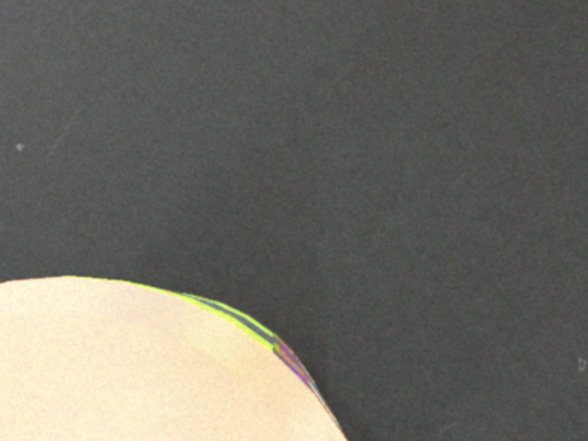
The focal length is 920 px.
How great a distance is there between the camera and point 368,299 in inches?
8.26

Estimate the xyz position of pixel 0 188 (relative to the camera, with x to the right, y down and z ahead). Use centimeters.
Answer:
(-6.8, -0.8, 21.0)

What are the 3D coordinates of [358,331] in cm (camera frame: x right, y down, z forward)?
(1.5, 2.5, 20.9)

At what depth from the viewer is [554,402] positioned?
20.8 cm

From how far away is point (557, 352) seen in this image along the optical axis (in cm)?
20.9

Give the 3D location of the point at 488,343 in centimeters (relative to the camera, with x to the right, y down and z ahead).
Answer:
(4.4, 2.8, 20.9)

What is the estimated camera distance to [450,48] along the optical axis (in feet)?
0.708

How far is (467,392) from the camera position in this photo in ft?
0.683

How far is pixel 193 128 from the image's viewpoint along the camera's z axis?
8.37 inches

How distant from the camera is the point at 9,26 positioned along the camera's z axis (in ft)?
0.703

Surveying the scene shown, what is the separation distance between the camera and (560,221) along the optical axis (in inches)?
8.36

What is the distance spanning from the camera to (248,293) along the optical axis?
8.24 inches
